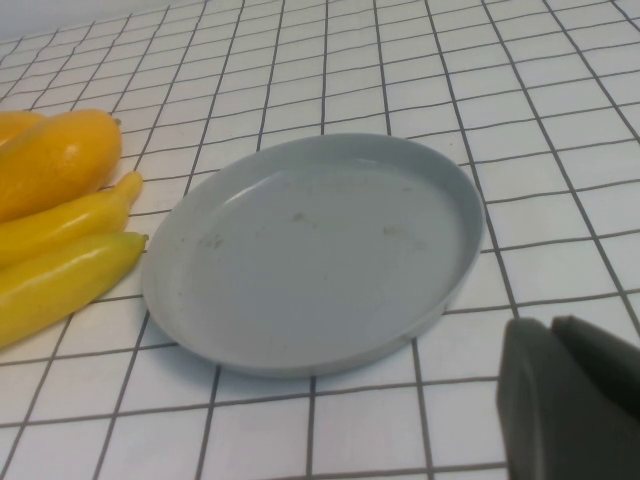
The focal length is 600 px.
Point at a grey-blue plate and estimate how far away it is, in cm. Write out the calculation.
Pixel: (440, 299)
Opposite edges: (143, 290), (484, 222)
Span in pixels = sqrt((484 - 143)^2 + (290 - 222)^2) = 348 px
Physical span ≈ 19.1 cm
Depth = focal length * physical span / span in pixels = 600 * 19.1 / 348 = 32.9 cm
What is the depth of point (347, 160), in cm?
41.3
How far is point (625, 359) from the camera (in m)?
0.098
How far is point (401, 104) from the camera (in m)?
0.463
